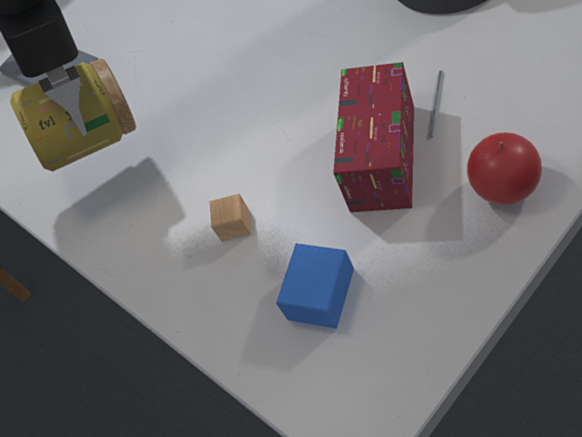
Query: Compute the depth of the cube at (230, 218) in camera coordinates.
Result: about 32.0 inches
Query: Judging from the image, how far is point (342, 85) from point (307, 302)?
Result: about 8.7 inches
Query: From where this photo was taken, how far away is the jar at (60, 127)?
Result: about 30.8 inches
